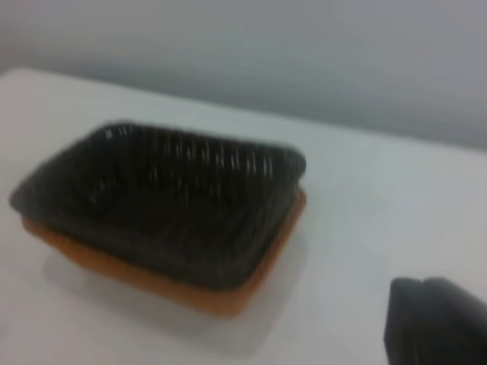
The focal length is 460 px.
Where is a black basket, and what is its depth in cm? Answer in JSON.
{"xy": [190, 207], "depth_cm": 60.7}
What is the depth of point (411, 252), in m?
0.562
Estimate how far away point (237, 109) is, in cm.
82.8
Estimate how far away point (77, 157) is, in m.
0.577
